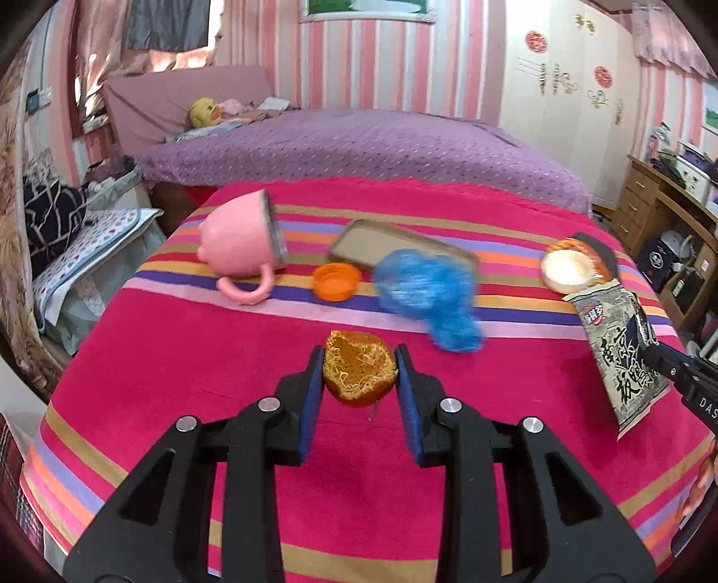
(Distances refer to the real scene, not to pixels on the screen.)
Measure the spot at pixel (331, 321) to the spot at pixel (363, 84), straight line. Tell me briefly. Just about 286.4 cm.
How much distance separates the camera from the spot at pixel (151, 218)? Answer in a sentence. It's 52.0 cm away.
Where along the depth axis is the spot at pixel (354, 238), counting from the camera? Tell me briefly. Estimated at 30.0 cm.
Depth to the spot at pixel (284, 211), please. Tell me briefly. 34.0 cm.
